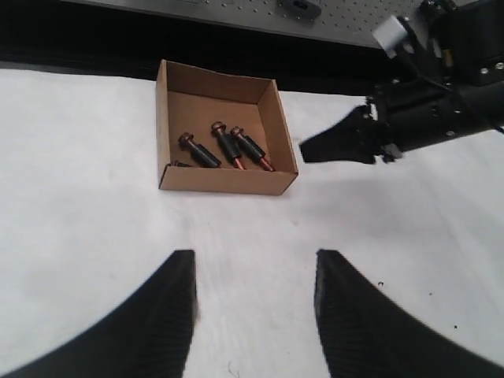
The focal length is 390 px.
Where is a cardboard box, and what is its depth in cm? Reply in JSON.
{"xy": [194, 98], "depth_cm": 52.1}
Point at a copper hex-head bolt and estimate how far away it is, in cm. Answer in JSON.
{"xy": [247, 145], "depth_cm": 48.8}
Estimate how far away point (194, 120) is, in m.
0.50
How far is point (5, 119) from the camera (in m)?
0.41
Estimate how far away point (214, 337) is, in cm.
36.7
